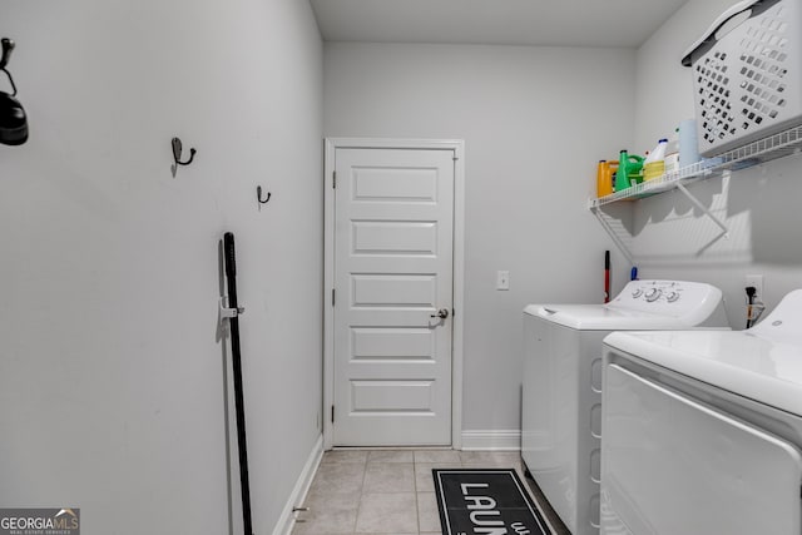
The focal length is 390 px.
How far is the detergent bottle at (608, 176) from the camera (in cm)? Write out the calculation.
Opposite edges: (608, 160), (603, 197)
True size ≈ 23.4 cm
Size in the image = √((608 - 603)² + (197 - 160)²) = 37 px
Depth = focal length × true size / size in the image = 390 × 23.4 / 37 = 246.6 cm
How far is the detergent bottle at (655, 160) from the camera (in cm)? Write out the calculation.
Opposite edges: (660, 139), (656, 178)
True size ≈ 20.9 cm
Size in the image = √((660 - 656)² + (178 - 139)²) = 39 px
Depth = focal length × true size / size in the image = 390 × 20.9 / 39 = 209.0 cm
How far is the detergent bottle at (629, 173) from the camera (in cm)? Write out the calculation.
Opposite edges: (623, 149), (619, 191)
True size ≈ 24.7 cm
Size in the image = √((623 - 619)² + (191 - 149)²) = 42 px
Depth = focal length × true size / size in the image = 390 × 24.7 / 42 = 229.4 cm
